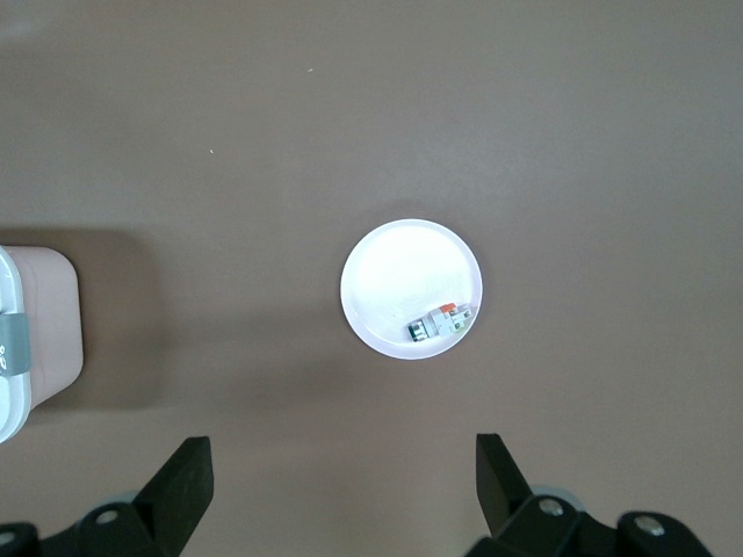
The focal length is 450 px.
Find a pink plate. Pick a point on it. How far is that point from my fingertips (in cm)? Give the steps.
Where the fingertips would meet: pixel (344, 443), depth ≈ 16.4 cm
Pink plate: pixel (388, 272), depth ≈ 59.7 cm
Forward = object depth - fingertip depth = 59.7 - 16.4 = 43.3 cm
Right of the fingertips ≈ 3.0 cm
Down from the fingertips ≈ -7.1 cm
Straight-line distance = √(forward² + right² + down²) = √(43.3² + 3.0² + (-7.1)²) = 44.0 cm
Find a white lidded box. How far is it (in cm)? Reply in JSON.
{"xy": [29, 337], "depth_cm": 47.8}
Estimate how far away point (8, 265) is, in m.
0.465
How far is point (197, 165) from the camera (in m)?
0.593
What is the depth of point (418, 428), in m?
0.622
